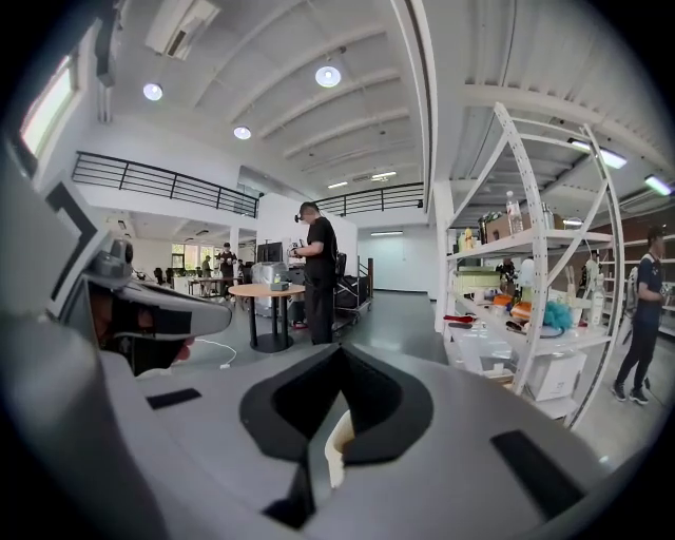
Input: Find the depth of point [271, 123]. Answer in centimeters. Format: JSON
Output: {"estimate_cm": 382}
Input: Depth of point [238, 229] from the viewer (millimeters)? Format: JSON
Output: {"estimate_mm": 4902}
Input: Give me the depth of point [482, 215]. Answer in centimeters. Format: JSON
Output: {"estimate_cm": 128}
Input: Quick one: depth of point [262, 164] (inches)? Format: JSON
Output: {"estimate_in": 205}
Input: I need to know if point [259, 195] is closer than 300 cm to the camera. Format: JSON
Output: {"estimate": false}
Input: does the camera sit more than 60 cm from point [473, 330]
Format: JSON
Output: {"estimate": true}
